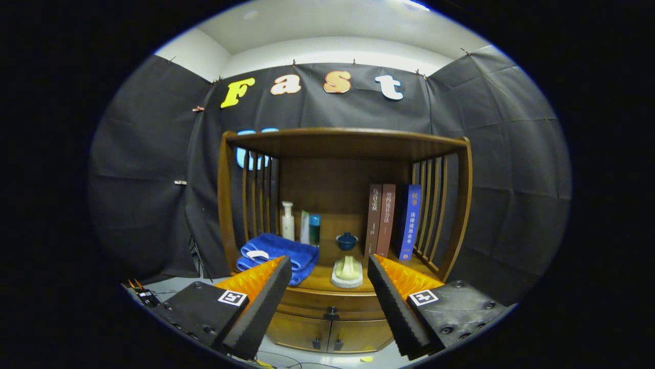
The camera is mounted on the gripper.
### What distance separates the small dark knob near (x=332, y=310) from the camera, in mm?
282 millimeters

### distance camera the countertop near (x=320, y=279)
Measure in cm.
36.4 centimeters

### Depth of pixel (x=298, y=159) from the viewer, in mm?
647 millimeters

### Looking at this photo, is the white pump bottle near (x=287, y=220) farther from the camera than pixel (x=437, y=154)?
yes

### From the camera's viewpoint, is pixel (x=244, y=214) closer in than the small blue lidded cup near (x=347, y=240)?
yes

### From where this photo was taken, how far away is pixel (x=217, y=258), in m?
1.064 meters

